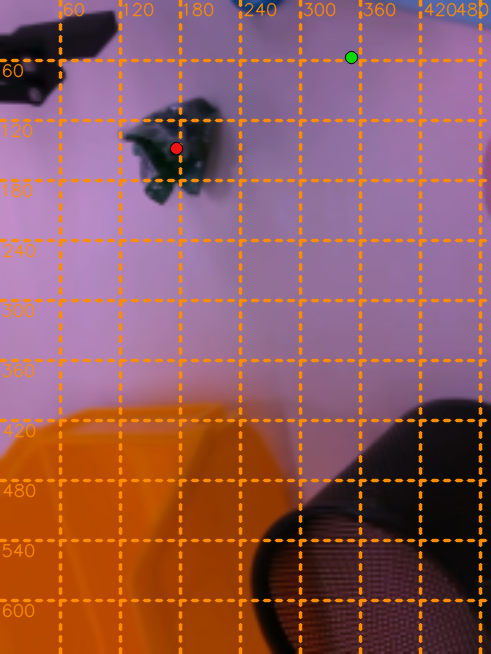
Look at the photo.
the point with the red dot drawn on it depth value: 11.1 inches.
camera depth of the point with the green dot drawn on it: 9.8 inches.
